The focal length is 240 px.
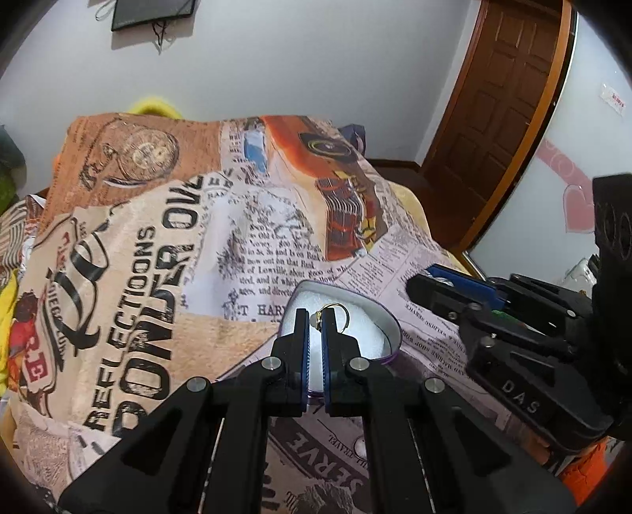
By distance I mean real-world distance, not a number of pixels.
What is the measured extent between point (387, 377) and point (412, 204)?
1.573 ft

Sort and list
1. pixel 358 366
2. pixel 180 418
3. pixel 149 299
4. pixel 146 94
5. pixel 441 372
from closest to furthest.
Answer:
pixel 180 418 < pixel 358 366 < pixel 149 299 < pixel 441 372 < pixel 146 94

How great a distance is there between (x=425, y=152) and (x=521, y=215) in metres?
1.27

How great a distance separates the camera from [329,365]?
0.08 m

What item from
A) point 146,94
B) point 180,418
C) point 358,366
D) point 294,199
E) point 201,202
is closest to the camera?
point 180,418

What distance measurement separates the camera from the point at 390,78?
1.24 meters

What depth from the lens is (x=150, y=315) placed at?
14.9 cm

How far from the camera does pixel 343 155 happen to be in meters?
0.54

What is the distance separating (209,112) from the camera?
996 millimetres

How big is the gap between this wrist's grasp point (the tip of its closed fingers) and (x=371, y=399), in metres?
0.07

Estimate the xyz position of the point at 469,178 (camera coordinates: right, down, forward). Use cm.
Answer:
(116.5, -58.3, 152.0)

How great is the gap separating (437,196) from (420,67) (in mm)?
1061

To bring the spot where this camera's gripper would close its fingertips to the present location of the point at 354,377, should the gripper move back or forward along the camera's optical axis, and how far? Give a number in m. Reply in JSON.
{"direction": "back", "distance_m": 0.056}

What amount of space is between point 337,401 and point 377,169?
1951mm

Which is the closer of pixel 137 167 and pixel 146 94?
pixel 137 167

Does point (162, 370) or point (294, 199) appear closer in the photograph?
point (162, 370)

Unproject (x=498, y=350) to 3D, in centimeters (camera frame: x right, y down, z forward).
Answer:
(7.1, 3.7, 6.9)

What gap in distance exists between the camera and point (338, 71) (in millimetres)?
1103

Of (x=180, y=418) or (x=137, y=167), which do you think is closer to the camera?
(x=180, y=418)

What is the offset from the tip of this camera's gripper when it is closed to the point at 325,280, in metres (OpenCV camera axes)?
(0.009, -0.008, 0.118)

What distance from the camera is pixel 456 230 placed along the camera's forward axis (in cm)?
150.2

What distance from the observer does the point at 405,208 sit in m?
0.42

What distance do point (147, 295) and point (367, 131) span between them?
1.70m

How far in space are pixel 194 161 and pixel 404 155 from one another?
192.8 centimetres

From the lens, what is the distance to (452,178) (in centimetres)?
166.7

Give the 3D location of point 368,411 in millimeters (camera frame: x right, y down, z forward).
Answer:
(15, 47, 60)

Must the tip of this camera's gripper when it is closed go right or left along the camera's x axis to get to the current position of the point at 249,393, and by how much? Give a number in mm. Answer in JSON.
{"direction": "left", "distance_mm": 20}
